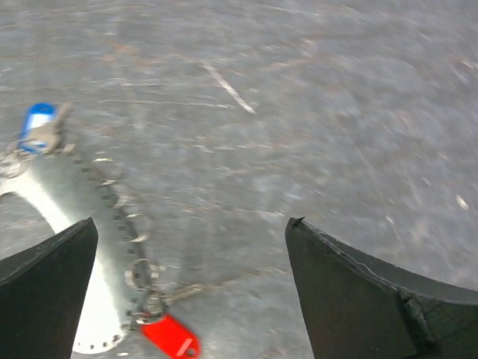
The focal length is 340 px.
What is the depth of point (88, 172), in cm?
28.0
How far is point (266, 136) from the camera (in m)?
0.299
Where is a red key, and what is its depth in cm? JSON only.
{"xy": [169, 335], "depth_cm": 24.5}
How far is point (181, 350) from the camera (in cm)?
24.3
